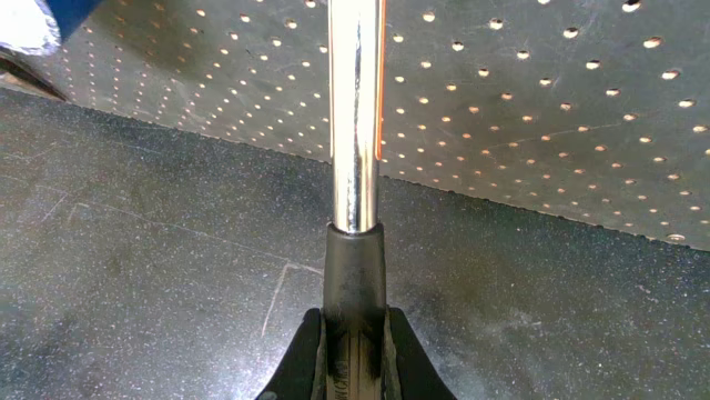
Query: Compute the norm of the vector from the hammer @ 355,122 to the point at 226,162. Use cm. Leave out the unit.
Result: 27.6
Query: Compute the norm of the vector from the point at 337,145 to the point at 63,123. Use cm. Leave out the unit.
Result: 42.5
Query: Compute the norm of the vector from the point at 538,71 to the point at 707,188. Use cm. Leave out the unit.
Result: 11.6
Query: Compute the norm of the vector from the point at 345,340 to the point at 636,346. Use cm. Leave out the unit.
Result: 23.6
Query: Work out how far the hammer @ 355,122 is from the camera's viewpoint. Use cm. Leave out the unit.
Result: 7.0
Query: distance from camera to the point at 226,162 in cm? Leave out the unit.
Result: 32.1
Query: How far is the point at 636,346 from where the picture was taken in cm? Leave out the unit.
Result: 22.6
